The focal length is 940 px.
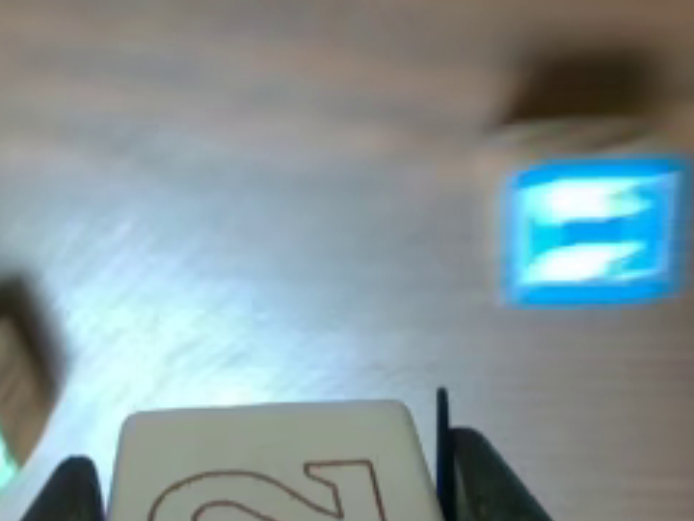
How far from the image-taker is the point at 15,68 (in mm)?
207

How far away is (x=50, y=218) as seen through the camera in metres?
0.22

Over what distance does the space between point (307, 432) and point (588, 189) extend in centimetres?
11.1

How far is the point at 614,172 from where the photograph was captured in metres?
0.19

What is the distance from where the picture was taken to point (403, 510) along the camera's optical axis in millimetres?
86

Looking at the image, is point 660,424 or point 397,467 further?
point 660,424

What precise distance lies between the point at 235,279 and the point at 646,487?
11.8cm

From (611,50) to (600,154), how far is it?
0.105 feet

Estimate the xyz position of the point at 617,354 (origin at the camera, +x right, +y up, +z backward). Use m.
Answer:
(0.065, -0.022, -0.239)

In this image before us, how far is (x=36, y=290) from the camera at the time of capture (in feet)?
0.75

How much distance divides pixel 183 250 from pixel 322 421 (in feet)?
0.44

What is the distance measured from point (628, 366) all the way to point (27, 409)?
0.486 ft

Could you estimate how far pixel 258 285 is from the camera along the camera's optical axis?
230 millimetres

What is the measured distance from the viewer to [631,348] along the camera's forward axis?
238mm

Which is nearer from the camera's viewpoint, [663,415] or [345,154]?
[345,154]

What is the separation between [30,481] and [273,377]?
0.07 metres

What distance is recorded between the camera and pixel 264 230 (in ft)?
0.74

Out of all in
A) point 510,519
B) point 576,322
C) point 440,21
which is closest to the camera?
point 510,519

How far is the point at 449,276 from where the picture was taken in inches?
9.05

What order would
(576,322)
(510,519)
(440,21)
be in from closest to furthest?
1. (510,519)
2. (440,21)
3. (576,322)

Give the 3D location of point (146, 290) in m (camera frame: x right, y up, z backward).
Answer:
(-0.050, -0.007, -0.230)

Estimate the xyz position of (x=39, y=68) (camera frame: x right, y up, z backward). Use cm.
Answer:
(-7.1, 4.4, -20.8)
